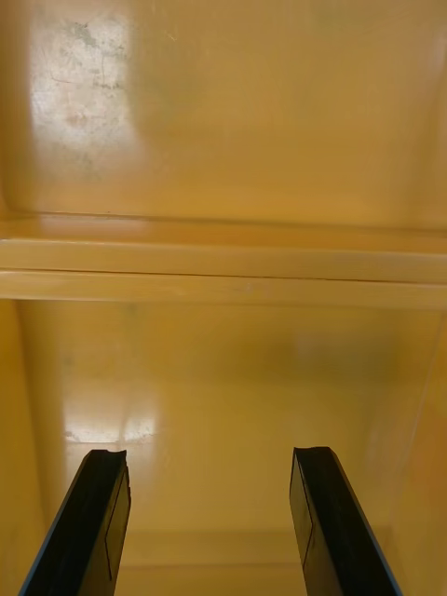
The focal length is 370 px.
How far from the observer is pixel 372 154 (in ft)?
0.748

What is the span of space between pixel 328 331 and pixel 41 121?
0.755ft

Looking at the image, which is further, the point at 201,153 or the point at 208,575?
the point at 208,575

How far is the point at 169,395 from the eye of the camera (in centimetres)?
27.2

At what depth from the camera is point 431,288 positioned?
0.187 metres

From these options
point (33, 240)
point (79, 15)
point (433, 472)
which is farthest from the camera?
point (433, 472)

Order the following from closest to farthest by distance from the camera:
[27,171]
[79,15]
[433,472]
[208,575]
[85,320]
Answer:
[79,15], [27,171], [85,320], [433,472], [208,575]

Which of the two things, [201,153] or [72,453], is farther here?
[72,453]

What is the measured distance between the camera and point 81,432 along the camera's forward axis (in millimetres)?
279

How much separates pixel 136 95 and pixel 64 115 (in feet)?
0.145

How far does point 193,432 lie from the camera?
28.2cm

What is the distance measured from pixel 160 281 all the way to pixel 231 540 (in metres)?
0.266

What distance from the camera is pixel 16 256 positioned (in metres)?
0.172

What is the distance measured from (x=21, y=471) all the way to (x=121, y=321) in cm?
13.6

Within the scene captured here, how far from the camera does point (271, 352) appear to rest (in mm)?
265

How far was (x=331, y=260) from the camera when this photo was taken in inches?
7.13

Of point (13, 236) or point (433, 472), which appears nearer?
point (13, 236)

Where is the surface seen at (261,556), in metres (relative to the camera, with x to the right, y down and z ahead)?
(0.042, 0.240, 0.324)

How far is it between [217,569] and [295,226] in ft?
1.015

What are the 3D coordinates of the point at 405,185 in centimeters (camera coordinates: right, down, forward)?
(12.3, -6.7, 23.5)

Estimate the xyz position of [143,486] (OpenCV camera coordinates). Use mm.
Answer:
(-58, 161, 296)

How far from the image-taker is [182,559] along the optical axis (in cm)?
32.1

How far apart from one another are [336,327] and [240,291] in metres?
0.111
